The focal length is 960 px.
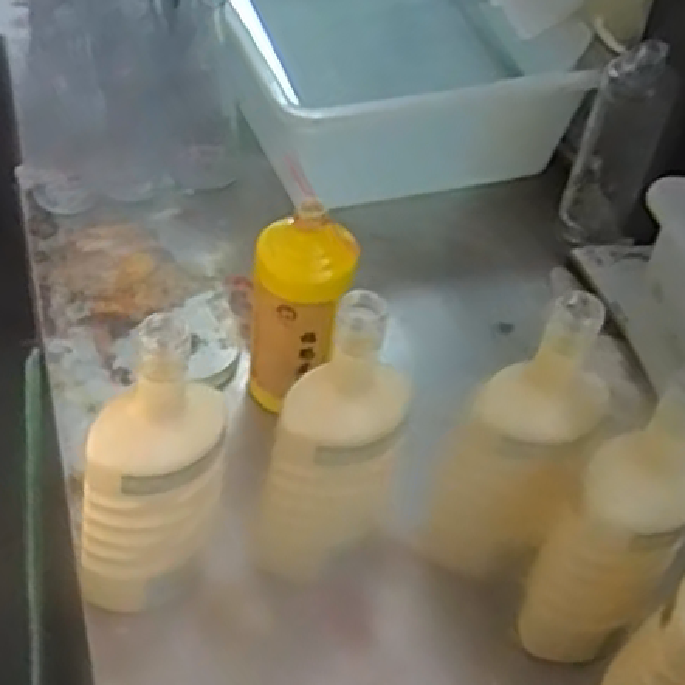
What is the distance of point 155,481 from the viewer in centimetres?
59.9

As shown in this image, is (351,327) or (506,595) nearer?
(351,327)

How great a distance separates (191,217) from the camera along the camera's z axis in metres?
1.03

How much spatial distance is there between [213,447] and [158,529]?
85 millimetres

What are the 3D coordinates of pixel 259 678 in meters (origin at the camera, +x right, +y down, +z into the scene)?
(-0.059, 0.239, 0.683)

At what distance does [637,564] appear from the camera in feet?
2.04

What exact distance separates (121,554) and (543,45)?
2.420 ft

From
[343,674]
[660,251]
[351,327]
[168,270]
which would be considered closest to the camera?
[351,327]

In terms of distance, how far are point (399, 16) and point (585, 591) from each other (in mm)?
839

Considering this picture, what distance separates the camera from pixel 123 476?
23.18 inches

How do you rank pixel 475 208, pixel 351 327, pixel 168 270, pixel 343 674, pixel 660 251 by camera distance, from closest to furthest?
pixel 351 327
pixel 343 674
pixel 660 251
pixel 168 270
pixel 475 208

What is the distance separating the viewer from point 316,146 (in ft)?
3.15

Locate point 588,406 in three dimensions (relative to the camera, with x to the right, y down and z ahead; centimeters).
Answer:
(15.9, 4.2, 63.6)

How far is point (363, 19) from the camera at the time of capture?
1241 millimetres

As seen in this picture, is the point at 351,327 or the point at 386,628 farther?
the point at 386,628

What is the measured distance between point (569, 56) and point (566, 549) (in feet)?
2.09

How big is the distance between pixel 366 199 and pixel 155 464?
0.54 m

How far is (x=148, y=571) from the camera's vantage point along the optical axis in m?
0.67

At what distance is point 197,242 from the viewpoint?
100.7 centimetres

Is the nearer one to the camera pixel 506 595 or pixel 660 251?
pixel 506 595

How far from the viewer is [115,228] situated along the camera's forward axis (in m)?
1.00

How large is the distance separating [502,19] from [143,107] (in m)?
0.43

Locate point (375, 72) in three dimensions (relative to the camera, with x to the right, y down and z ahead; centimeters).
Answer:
(4.2, -34.4, 122.7)
